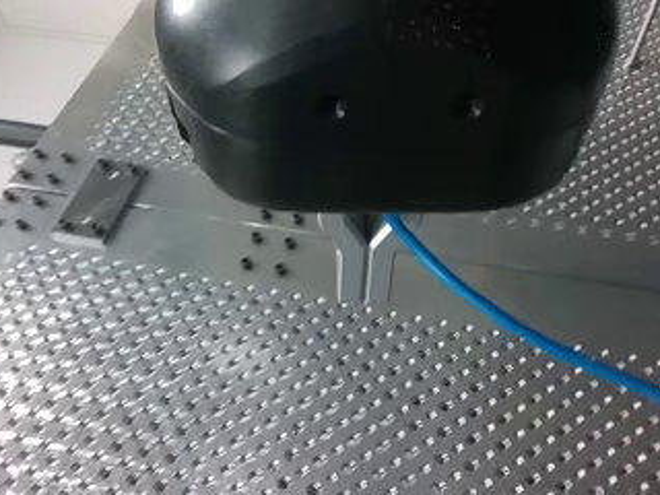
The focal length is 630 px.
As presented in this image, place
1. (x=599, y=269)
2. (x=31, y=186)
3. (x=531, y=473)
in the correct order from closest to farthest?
(x=531, y=473), (x=599, y=269), (x=31, y=186)

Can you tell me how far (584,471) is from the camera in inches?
16.49

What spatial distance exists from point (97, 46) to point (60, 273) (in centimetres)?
163.3

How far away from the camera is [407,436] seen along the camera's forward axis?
43.5 cm

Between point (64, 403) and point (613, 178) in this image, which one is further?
point (613, 178)

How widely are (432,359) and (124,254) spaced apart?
27.5 centimetres

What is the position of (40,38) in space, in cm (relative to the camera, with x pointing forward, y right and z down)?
(197.7, -91.0, -65.7)

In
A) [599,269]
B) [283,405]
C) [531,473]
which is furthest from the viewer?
[599,269]

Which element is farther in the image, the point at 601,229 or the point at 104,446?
the point at 601,229

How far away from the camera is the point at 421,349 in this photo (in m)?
0.479

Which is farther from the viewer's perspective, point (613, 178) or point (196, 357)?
point (613, 178)

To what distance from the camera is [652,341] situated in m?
0.484

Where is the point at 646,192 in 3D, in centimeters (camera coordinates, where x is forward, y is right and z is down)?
(58.4, 28.9, -5.0)

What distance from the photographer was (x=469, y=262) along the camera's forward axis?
0.534 meters

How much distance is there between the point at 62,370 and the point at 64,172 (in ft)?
0.728

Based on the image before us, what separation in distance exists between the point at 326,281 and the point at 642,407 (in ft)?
0.821

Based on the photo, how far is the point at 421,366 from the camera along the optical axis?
18.50 inches

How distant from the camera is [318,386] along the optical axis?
0.459 metres

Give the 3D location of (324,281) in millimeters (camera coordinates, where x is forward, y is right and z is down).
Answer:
(521, -4, 28)

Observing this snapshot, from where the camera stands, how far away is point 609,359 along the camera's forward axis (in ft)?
1.554

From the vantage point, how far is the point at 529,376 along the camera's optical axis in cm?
46.8

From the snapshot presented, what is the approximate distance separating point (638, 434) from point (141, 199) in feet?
1.483

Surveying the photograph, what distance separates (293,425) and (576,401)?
0.665 feet
